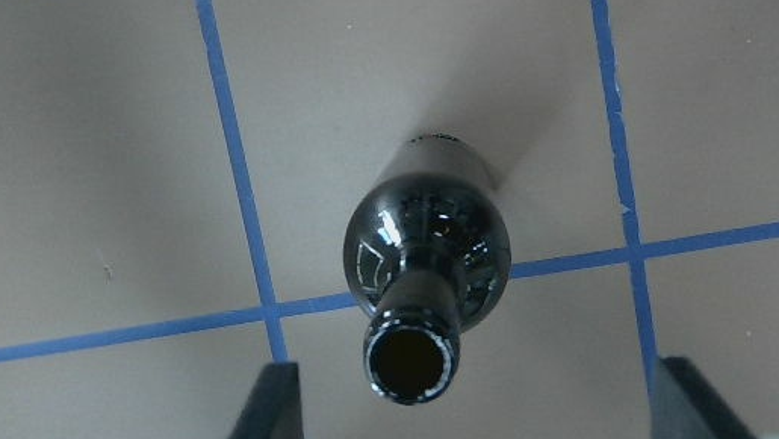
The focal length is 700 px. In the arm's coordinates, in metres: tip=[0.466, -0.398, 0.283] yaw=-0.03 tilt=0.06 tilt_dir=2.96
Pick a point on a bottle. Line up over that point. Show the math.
Bottle: at (425, 244)
Where the gripper would land: (470, 249)
Gap right in the image ~ -0.017 m
Gap up in the image ~ 0.003 m
Image right, in the arm's axes = (cos(yaw), sin(yaw)) = (cos(-0.03), sin(-0.03)) = (1.000, -0.030)
Image up, in the arm's axes = (-sin(yaw), cos(yaw)) = (0.030, 1.000)
Move = gap right * image right + gap up * image up = -0.017 * (1.000, -0.030) + 0.003 * (0.030, 1.000) = (-0.017, 0.004) m
New position = tip + move = (0.466, -0.398) + (-0.017, 0.004) = (0.449, -0.394) m
Length of the move = sqrt((-0.017)**2 + 0.004**2) = 0.017 m
Lined up before the move (within 0.02 m)? 0.017 < 0.02, so yes
